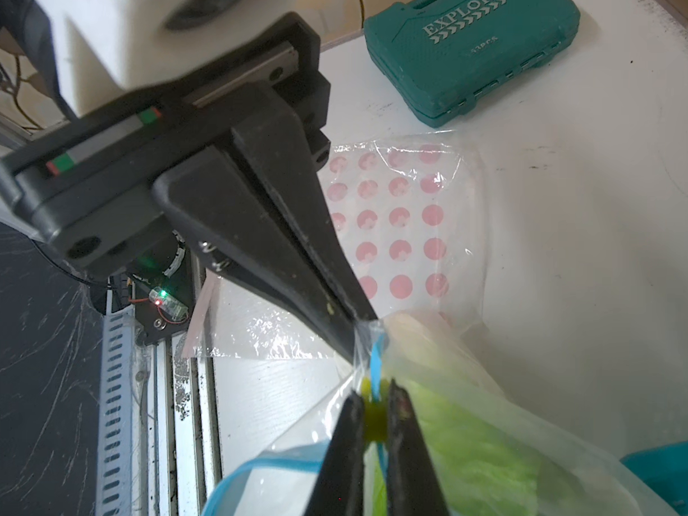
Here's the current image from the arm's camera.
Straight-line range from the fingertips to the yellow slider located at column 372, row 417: 0.3 inches.
